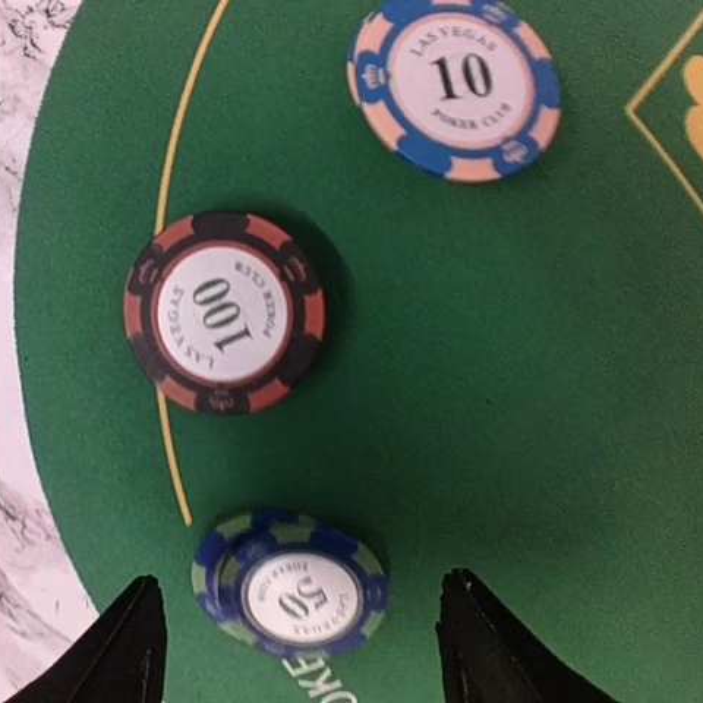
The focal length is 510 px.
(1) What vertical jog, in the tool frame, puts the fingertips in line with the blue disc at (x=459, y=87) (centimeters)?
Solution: up: 9.5 cm
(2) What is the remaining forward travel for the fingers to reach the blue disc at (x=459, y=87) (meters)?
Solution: approximately 0.032 m
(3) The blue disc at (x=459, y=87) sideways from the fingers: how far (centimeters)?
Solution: right: 2.8 cm
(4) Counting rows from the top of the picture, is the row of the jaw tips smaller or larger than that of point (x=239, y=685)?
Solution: smaller
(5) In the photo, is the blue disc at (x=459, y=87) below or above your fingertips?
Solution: above
